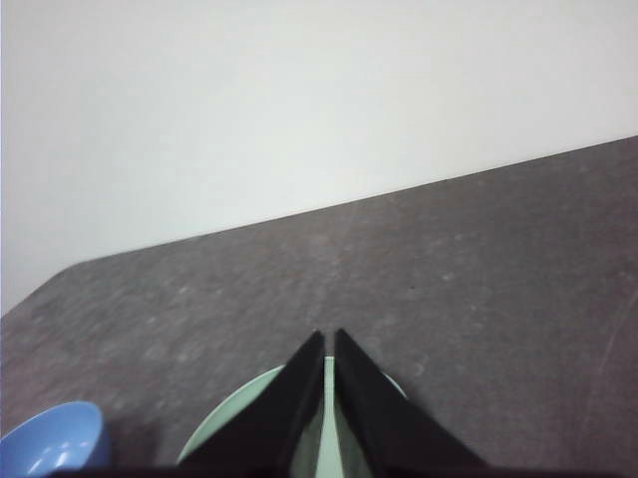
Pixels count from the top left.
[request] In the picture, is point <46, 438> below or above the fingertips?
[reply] Below.
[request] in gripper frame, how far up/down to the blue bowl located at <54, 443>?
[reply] 27.3 cm down.
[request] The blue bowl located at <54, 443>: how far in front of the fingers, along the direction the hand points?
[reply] Approx. 23.1 cm.
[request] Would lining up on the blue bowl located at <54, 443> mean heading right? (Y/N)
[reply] N
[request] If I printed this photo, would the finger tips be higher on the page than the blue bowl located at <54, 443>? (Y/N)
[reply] Y.
